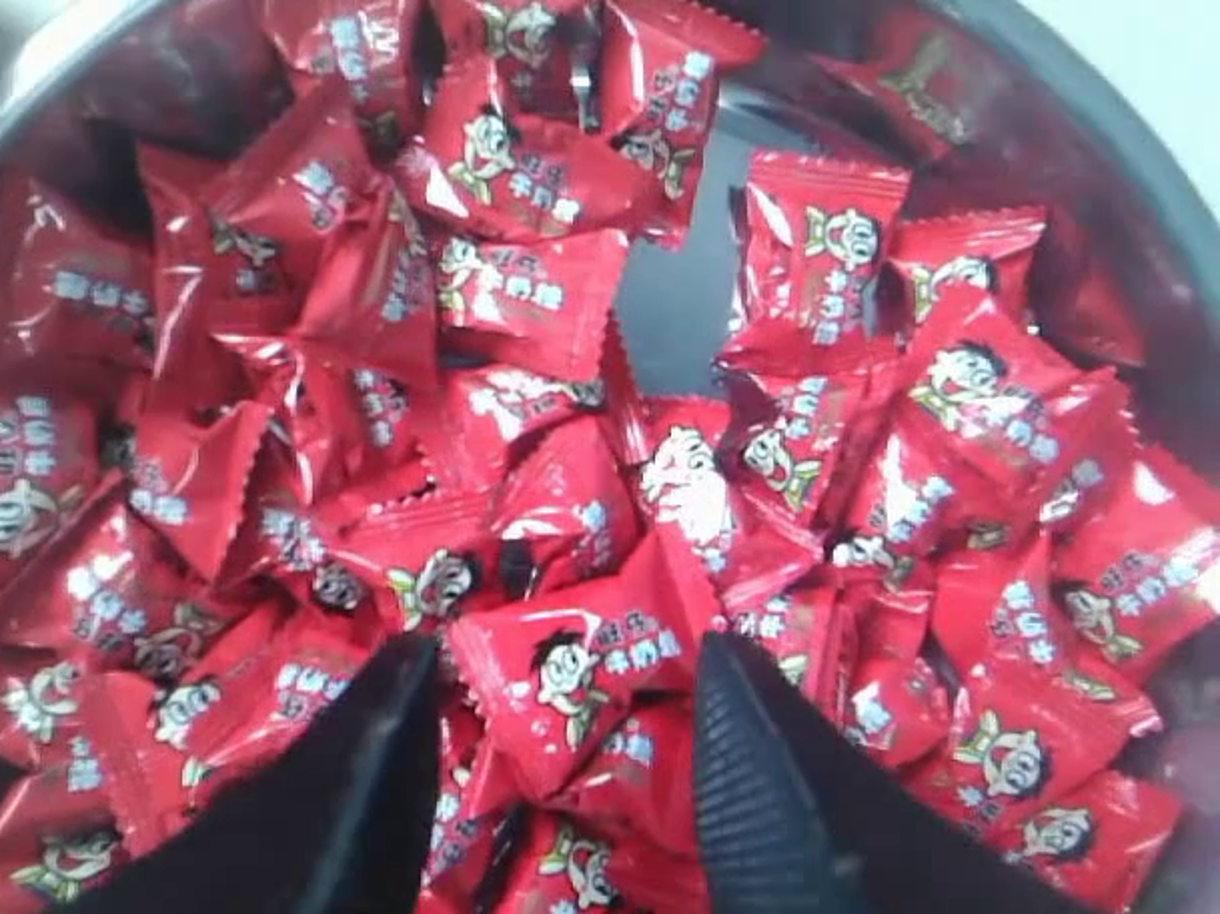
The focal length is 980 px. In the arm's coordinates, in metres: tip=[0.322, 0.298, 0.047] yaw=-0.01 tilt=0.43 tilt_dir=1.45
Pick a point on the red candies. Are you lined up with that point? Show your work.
Red candies: pixel (850, 241)
Going straight down, the gripper lands at: (558, 661)
Gap right in the image ≈ 0.051 m
Gap up in the image ≈ 0.071 m
Image right, in the arm's axes = (cos(yaw), sin(yaw)) = (cos(-0.01), sin(-0.01)) = (1.000, -0.010)
Image up, in the arm's axes = (-sin(yaw), cos(yaw)) = (0.010, 1.000)
Move = gap right * image right + gap up * image up = 0.051 * (1.000, -0.010) + 0.071 * (0.010, 1.000) = (0.052, 0.070) m
Goal = tip + move = (0.322, 0.298) + (0.052, 0.070) = (0.374, 0.368) m
Length of the move = sqrt(0.052^2 + 0.070^2) = 0.087 m
Lined up (within 0.02 m)? 0.087 >= 0.02, so no
